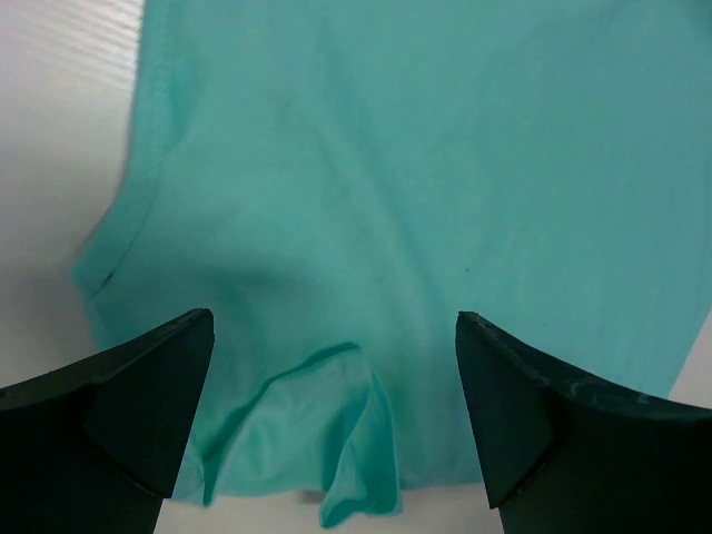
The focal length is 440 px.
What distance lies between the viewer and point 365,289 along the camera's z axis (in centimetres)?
26.8

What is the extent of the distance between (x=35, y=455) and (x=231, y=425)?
0.642 feet

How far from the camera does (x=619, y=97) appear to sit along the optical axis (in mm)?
312

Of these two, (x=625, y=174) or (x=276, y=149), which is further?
(x=625, y=174)

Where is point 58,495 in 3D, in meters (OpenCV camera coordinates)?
(-0.049, 0.038, 0.074)

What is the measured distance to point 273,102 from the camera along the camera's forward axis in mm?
210

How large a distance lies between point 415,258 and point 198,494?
0.185 meters

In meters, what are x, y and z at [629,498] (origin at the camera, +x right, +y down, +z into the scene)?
(0.039, 0.032, 0.060)

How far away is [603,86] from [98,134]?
316 millimetres

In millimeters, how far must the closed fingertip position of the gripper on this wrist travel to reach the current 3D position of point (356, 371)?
143

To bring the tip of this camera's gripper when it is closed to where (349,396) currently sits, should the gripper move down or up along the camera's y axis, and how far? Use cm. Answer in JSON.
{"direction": "down", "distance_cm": 6.5}

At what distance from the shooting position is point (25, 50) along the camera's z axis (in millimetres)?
166

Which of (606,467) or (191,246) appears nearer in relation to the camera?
(606,467)

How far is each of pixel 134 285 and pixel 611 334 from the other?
402mm

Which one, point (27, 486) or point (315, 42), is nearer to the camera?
point (27, 486)

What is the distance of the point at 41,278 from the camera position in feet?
0.625

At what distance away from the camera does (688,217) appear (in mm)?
401

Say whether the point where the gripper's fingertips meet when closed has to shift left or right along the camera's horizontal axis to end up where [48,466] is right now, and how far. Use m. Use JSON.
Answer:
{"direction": "left", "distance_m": 0.044}

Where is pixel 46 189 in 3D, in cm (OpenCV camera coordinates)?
(-12.7, -3.4, 18.2)

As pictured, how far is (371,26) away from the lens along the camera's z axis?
0.719 feet

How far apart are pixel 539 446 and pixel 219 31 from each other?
0.655 feet

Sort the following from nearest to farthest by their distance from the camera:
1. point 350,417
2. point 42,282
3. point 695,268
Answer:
point 42,282 < point 350,417 < point 695,268

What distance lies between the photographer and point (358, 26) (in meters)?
0.216

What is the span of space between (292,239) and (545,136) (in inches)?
7.39

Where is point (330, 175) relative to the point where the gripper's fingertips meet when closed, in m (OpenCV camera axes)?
(-0.004, -0.068, 0.085)

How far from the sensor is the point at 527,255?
0.320m

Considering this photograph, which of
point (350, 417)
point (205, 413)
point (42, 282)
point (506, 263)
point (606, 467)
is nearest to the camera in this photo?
point (606, 467)
